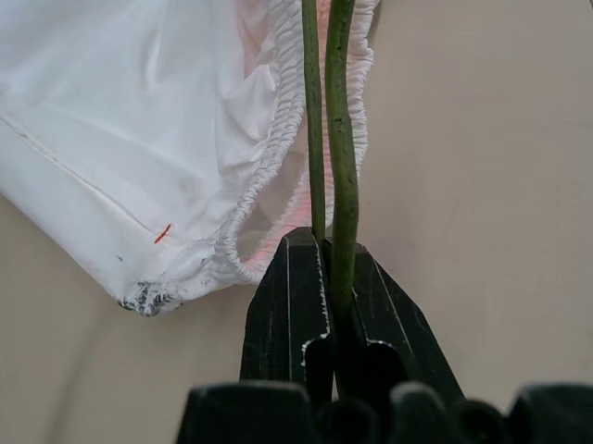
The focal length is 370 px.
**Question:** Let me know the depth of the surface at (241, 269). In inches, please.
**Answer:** About 4.6 inches.

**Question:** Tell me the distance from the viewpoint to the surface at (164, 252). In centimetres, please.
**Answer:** 14.8 centimetres or so.

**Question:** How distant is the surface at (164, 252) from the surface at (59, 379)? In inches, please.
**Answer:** My estimate is 3.2 inches.

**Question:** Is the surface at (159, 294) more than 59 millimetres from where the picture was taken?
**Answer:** Yes.

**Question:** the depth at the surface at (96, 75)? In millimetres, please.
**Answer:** Maybe 184 millimetres.

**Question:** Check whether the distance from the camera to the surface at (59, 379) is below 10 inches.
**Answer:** Yes.

